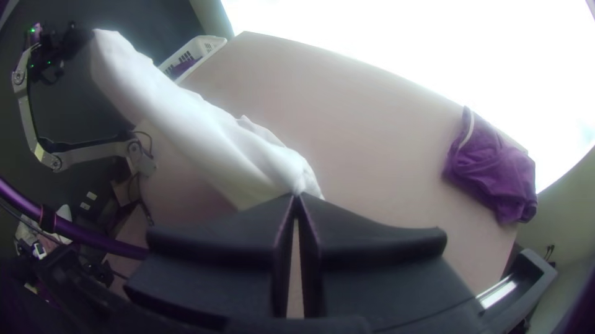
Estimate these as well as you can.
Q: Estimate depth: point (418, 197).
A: 0.365m
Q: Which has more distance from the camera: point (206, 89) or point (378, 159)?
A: Point (206, 89)
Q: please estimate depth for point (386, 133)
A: 0.456m
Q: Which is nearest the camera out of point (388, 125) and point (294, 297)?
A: Point (294, 297)
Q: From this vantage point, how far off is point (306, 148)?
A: 0.481m
